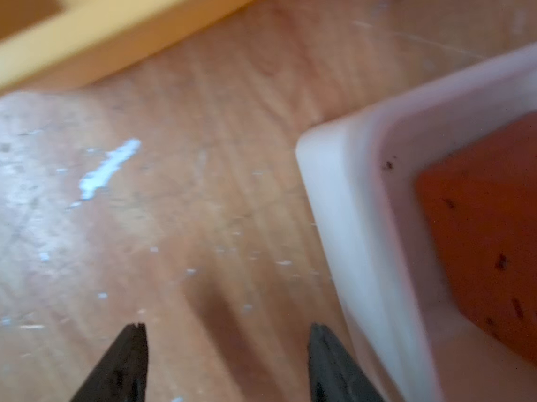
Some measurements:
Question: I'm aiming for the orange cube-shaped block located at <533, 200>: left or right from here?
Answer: Right.

